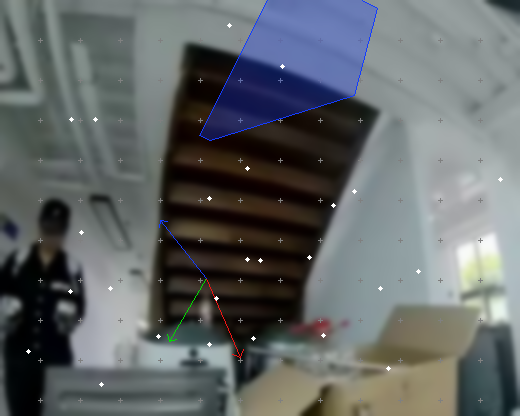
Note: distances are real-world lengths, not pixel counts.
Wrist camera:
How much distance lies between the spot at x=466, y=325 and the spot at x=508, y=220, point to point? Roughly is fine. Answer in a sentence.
Taking depth into account, the spot at x=466, y=325 and the spot at x=508, y=220 are 1.2 m apart.
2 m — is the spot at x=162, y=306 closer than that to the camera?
Nope.
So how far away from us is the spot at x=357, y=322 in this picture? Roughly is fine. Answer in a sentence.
The photo places the spot at x=357, y=322 at a depth of 1.7 m.
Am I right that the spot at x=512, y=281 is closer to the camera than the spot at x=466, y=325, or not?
Nope.
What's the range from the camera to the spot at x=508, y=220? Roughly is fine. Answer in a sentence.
Measured from the camera, the spot at x=508, y=220 is 1.5 m away.
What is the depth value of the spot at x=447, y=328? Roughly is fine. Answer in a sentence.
From the viewpoint of this photo, the spot at x=447, y=328 is 0.9 m away.
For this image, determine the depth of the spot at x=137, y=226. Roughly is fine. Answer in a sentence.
From the lens, the spot at x=137, y=226 is about 3.6 m away.
